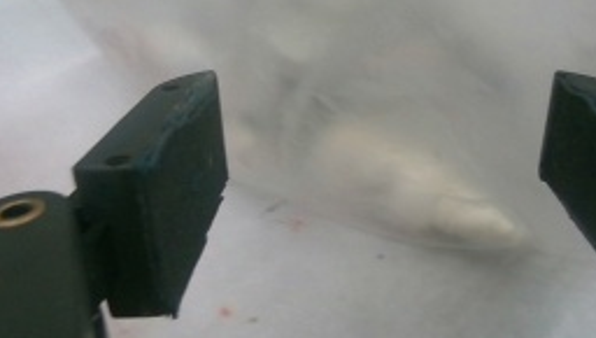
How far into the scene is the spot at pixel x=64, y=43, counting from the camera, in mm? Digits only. 306
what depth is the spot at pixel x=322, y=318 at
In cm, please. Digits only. 18
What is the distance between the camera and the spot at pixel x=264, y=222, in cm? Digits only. 21
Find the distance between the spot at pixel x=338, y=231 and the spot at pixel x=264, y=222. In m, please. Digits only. 0.03
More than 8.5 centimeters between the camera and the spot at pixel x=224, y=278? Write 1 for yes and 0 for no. 1
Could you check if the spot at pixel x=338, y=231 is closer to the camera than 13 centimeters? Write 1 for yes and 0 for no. 0
